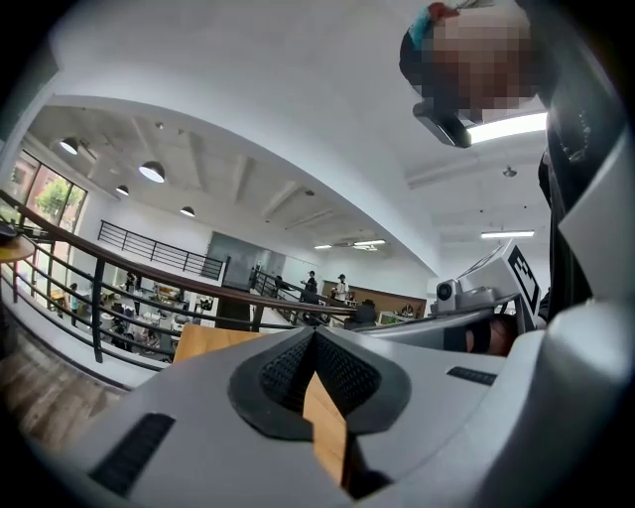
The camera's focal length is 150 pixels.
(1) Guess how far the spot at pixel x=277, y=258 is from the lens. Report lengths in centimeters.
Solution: That's 665.8 centimeters.
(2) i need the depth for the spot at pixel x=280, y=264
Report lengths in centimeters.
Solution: Maybe 667.3 centimeters.
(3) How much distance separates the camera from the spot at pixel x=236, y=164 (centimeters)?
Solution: About 349.8 centimeters from the camera.
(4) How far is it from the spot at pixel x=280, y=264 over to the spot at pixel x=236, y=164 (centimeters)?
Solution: My estimate is 438.0 centimeters.
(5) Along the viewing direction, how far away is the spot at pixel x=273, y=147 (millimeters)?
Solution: Roughly 1091 millimeters.
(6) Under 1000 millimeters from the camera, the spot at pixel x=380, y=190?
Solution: No
